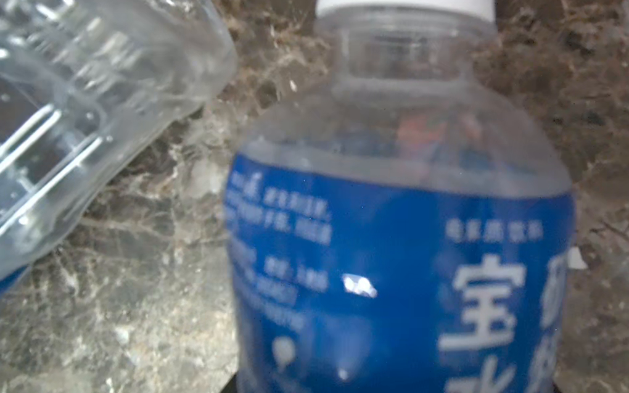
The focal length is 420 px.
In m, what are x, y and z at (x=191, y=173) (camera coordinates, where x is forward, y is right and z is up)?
(0.129, -0.034, 0.007)

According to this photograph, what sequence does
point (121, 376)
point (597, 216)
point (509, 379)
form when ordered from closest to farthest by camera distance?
point (509, 379) < point (597, 216) < point (121, 376)

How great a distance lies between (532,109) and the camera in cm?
10.6

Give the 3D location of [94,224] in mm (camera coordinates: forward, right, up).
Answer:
(138, -63, -7)

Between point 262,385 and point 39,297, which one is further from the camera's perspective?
point 39,297

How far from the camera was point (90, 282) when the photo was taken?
14.1cm

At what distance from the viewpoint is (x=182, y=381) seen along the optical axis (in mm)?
141

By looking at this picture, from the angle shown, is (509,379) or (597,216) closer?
(509,379)

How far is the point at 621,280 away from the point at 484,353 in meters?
0.092

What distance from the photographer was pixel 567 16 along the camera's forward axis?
100 millimetres

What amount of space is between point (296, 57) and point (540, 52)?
69 mm

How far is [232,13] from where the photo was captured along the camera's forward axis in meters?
0.118

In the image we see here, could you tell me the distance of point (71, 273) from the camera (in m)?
0.142

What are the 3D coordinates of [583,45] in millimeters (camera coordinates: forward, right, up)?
(101, 74, 38)

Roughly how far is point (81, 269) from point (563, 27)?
155mm

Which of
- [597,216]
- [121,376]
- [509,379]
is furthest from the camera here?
[121,376]

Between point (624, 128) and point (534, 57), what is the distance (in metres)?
0.031

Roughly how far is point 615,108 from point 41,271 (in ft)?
0.570

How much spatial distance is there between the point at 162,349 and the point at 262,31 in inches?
3.69

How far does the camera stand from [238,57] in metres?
0.120

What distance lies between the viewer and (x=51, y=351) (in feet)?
0.485

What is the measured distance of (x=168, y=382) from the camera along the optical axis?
0.142 metres
